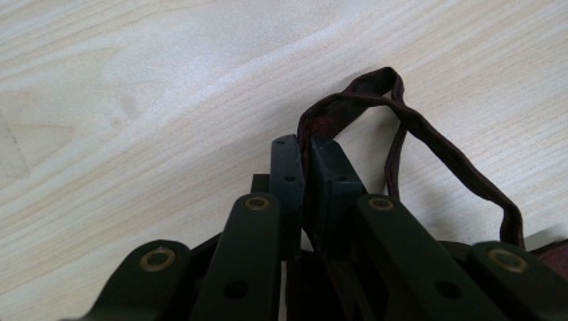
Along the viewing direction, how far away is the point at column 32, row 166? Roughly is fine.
11cm.
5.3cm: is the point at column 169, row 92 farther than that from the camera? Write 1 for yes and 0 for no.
1
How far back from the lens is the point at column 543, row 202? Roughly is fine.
11cm.
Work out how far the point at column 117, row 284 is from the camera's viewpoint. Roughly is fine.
5cm.
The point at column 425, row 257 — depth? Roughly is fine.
6cm.
